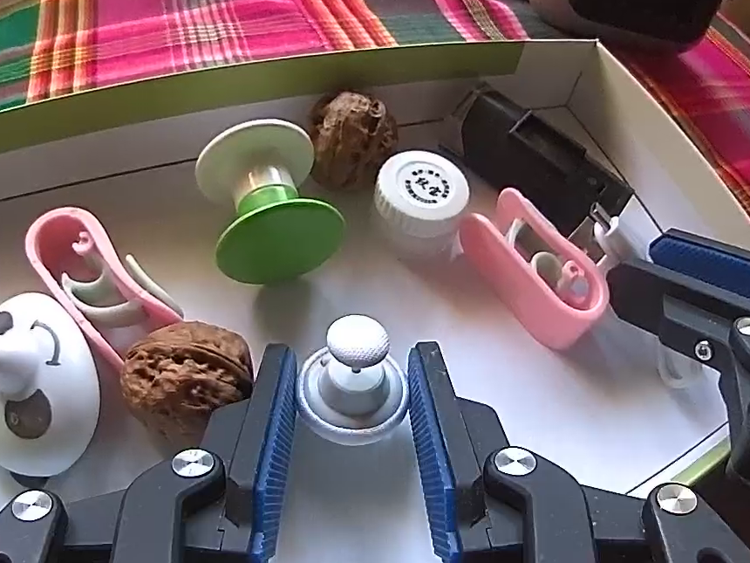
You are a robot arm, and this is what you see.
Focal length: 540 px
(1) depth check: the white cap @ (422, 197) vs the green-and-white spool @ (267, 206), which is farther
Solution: The white cap is farther.
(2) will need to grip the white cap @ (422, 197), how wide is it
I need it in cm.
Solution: Best guess: 2.5 centimetres.
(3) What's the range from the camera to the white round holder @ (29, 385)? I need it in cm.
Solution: Its depth is about 9.7 centimetres.
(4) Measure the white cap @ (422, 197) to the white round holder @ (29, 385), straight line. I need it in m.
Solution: Approximately 0.110 metres.
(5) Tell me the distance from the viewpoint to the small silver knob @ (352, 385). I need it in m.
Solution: Its depth is about 0.108 metres.
